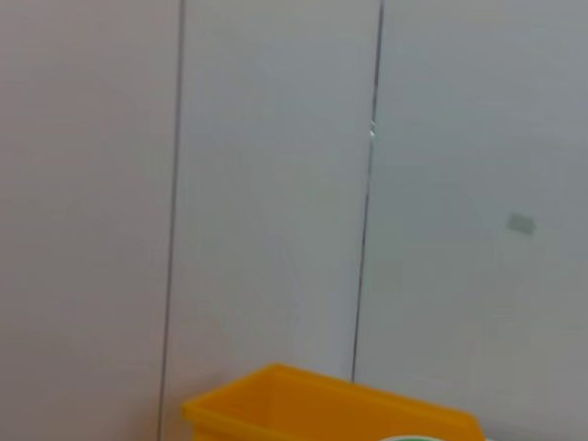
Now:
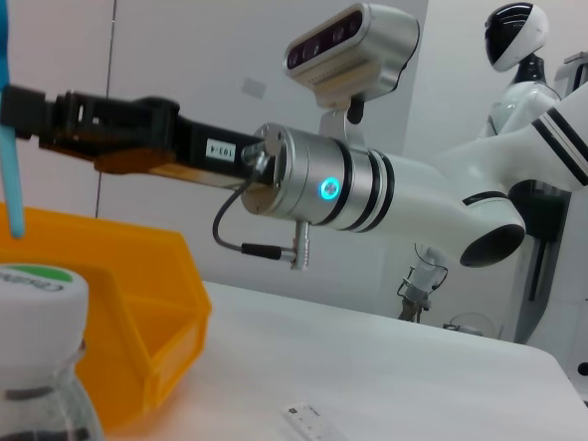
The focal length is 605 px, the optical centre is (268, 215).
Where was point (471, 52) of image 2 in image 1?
out of view
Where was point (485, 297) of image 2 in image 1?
out of view
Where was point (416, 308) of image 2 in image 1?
out of view
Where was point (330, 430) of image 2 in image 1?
out of view
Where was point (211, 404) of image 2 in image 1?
out of view
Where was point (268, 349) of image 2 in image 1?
out of view
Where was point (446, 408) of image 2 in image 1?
out of view
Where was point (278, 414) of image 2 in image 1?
out of view
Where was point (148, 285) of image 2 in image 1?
out of view
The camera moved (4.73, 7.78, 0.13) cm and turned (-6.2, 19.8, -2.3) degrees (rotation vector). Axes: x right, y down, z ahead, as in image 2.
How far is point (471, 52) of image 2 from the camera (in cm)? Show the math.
Same point in image 1: out of view, so can't triangulate
Depth ≈ 226.8 cm
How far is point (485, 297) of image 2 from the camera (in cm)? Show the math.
Same point in image 1: out of view, so can't triangulate
Depth ≈ 223.8 cm
